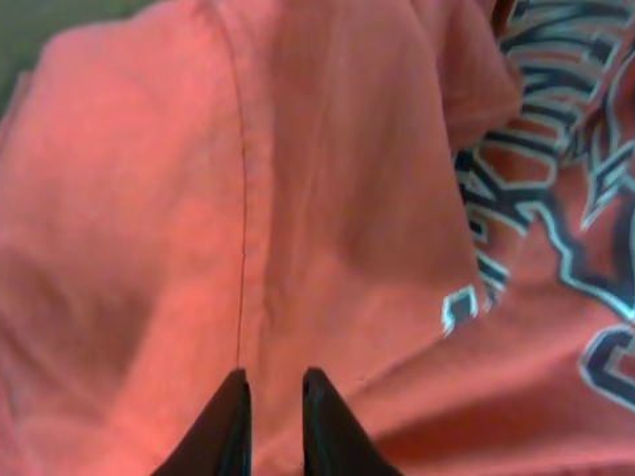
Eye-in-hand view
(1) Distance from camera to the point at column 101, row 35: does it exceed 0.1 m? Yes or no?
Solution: yes
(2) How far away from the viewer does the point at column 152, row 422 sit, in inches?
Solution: approximately 6.6 in
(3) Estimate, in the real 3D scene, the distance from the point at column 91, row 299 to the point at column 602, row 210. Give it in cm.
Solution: approximately 21.5 cm
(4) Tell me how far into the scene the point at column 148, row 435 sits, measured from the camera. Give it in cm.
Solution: approximately 16.8 cm
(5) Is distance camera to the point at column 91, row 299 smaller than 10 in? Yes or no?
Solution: yes
